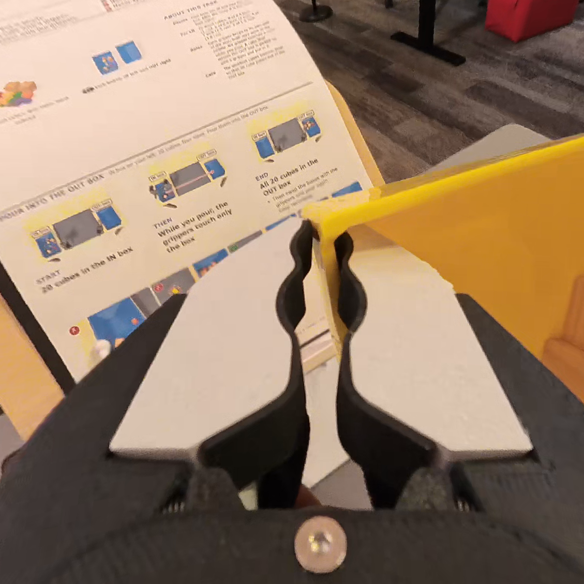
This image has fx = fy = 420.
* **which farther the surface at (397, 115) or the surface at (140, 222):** The surface at (397, 115).
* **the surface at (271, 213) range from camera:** 34.5 centimeters.
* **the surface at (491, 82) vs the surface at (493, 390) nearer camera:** The surface at (493, 390).
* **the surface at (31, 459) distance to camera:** 6.8 centimeters.
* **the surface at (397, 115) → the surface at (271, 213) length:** 191.3 centimeters.
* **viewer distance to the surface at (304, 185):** 34.8 centimeters.
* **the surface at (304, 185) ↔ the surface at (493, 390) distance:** 29.8 centimeters.
